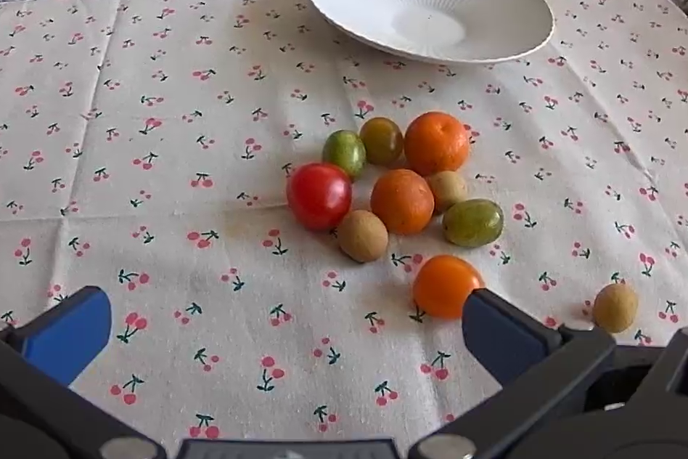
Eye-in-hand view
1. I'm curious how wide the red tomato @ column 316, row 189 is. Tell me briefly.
About 3.6 cm across.
